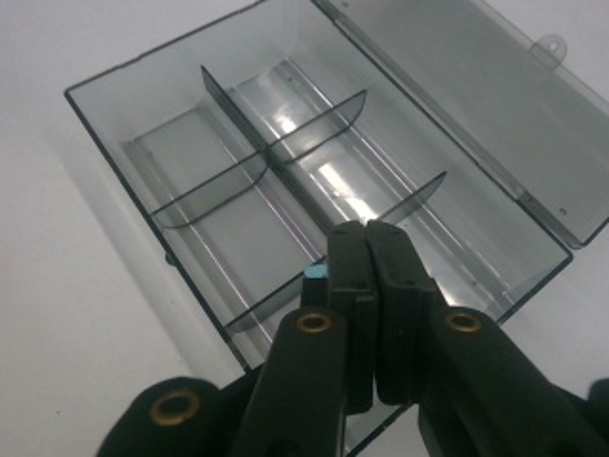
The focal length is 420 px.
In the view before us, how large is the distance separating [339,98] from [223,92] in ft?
0.21

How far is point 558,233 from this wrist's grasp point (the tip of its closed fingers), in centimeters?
10.3

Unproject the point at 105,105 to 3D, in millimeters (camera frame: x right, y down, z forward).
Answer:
(-92, -57, 194)

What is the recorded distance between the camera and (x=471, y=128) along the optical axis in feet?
0.75

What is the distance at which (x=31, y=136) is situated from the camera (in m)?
0.22

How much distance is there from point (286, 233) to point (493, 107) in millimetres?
142

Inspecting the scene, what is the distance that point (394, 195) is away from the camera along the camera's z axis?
0.21 metres

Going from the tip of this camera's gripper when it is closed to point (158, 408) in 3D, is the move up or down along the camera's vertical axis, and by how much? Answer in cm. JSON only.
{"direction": "down", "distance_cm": 1.8}

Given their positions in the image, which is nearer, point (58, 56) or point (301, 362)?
point (301, 362)

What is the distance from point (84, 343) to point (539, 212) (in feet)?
0.66

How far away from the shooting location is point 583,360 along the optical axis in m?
0.18

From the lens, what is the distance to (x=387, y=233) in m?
0.10

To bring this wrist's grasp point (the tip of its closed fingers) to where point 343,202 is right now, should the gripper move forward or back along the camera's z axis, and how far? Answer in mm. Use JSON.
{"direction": "forward", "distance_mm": 98}

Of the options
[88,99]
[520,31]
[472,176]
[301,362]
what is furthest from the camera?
[520,31]

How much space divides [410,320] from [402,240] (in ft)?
0.07

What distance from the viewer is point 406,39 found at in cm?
25.5

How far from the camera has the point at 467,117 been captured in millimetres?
231

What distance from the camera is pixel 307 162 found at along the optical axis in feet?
0.72

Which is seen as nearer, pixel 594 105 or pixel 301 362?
pixel 301 362

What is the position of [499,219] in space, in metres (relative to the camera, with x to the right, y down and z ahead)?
(0.100, -0.004, 0.207)

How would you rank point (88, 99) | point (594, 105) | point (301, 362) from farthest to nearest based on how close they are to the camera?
point (594, 105), point (88, 99), point (301, 362)

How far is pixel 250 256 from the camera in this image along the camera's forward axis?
0.20 m

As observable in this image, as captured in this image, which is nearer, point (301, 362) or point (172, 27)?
point (301, 362)

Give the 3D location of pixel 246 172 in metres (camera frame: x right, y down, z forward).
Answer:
(-0.027, -0.027, 0.198)

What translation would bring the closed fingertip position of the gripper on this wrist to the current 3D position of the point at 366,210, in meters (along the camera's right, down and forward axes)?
(0.019, -0.016, 0.096)

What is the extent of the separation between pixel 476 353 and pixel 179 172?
0.610 feet

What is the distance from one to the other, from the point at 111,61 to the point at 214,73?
72mm
